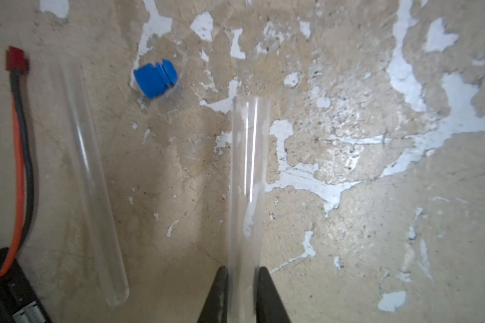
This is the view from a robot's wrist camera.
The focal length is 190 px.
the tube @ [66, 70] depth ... 12.5 centimeters
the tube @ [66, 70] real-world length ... 16.2 centimeters
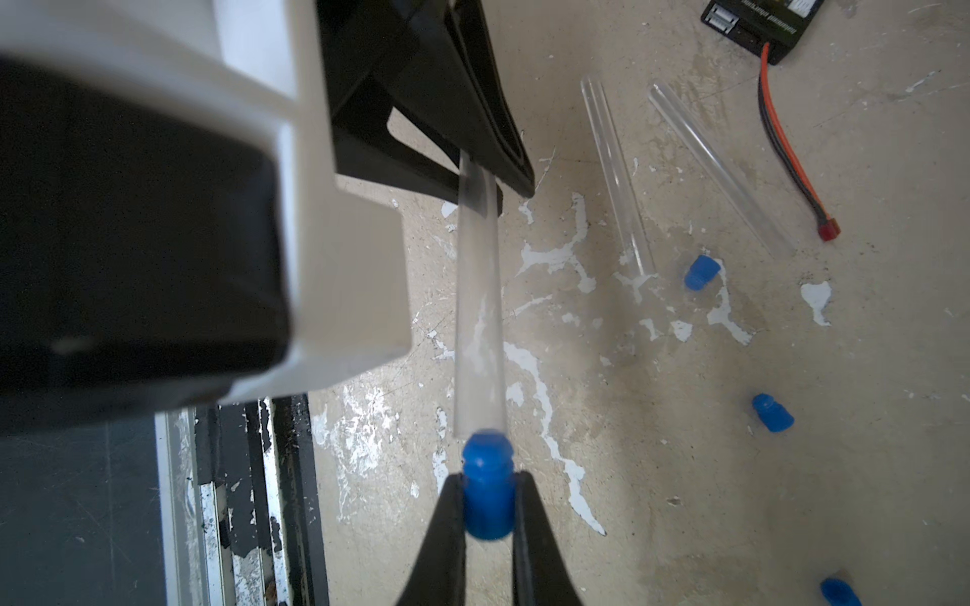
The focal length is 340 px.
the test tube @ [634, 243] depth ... 25.2 centimeters
